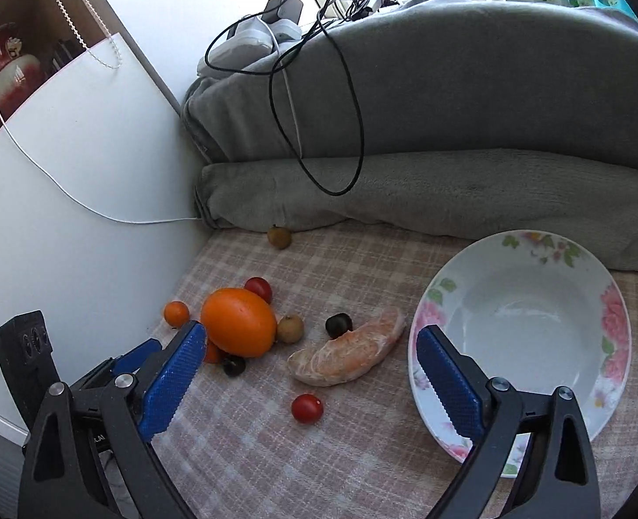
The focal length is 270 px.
depth margin the surface at 197,253 over the surface at 237,330 = 0.217 m
the surface at 130,213 or the surface at 414,51 farther away = the surface at 130,213
front-most of the surface at 218,170, the surface at 404,357 = the surface at 404,357
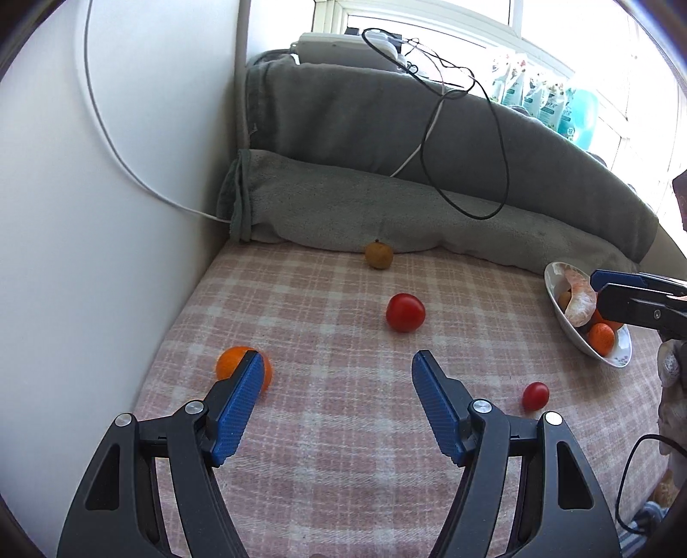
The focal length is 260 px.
depth margin the surface at 394,182 over the surface at 428,476 = 0.152 m
front-most of the surface at 466,134, the surface at 133,347 = the surface at 133,347
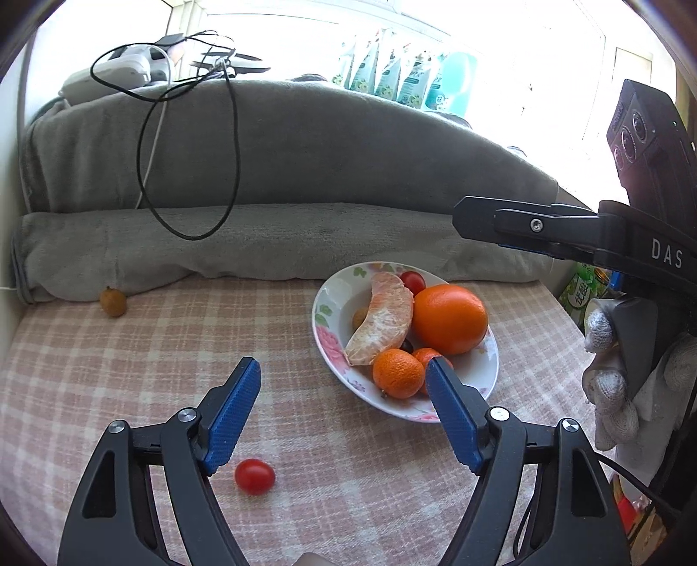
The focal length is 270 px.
depth margin the surface at 245,179 over the surface at 301,508 = 0.114 m
front-most of the surface at 487,292, the surface at 311,106 = the surface at 311,106
